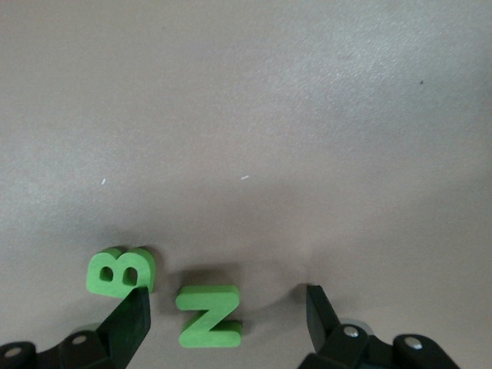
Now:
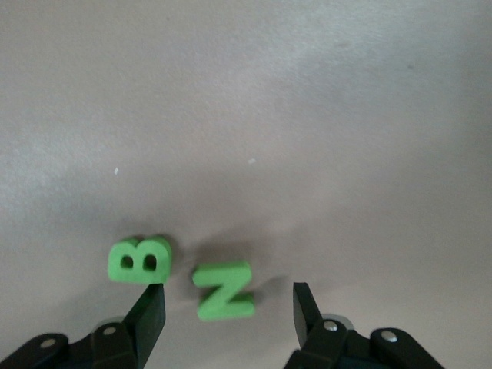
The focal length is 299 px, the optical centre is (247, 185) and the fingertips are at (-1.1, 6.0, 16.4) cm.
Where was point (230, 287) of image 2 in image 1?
[216, 313]
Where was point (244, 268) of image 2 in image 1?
[232, 294]
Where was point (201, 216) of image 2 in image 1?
[188, 233]
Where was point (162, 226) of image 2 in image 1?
[148, 240]
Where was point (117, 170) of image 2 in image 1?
[104, 180]
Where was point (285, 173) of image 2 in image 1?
[281, 192]
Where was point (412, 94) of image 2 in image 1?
[424, 112]
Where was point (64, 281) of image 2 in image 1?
[43, 293]
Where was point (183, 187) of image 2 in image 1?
[171, 201]
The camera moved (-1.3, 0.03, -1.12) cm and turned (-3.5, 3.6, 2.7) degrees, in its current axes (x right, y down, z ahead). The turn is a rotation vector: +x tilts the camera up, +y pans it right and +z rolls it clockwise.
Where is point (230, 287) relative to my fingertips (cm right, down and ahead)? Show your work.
In image 1: (216, 313)
Lens distortion: small
Corrected for the turn = (216, 313) rotated by (3.5, -3.6, -2.7) degrees = (203, 295)
Disparity in x = 203 - 230 = -27 px
Pixels from centre = 203 - 247 = -44 px
Depth = (focal length × move right - pixels from centre × move ahead) / disparity = (299 × (-1.3) - (-44) × (-1.12)) / (-27) = (-388.7 - 49.28) / (-27) = -437.98 / (-27) = 16.2 cm
Right of the camera = (x - centre x) × depth / focal length = (230 - 247) × 16.2 / 299 = -0.9 cm
Down from the camera = (y - centre y) × depth / focal length = (287 - 185) × 16.2 / 299 = 5.5 cm
From the fingertips = (right, down, depth) - fingertips = (-0.9, 5.5, 16.2) - (-1.1, 6.0, 16.4) = (0.2, -0.5, -0.2) cm
Would closing now pinch that exact spot? yes
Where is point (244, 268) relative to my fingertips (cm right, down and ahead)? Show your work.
In image 1: (232, 294)
Lens distortion: small
Corrected for the turn = (232, 294) rotated by (3.5, -3.6, -2.7) degrees = (218, 275)
Disparity in x = 218 - 244 = -26 px
Pixels from centre = 218 - 247 = -29 px
Depth = (focal length × move right - pixels from centre × move ahead) / disparity = (299 × (-1.3) - (-29) × (-1.12)) / (-26) = (-388.7 - 32.48) / (-26) = -421.18 / (-26) = 16.2 cm
Right of the camera = (x - centre x) × depth / focal length = (244 - 247) × 16.2 / 299 = -0.2 cm
Down from the camera = (y - centre y) × depth / focal length = (268 - 185) × 16.2 / 299 = 4.5 cm
From the fingertips = (right, down, depth) - fingertips = (-0.2, 4.5, 16.2) - (-1.1, 6.0, 16.4) = (0.9, -1.5, -0.2) cm
Would closing now pinch that exact spot? maybe
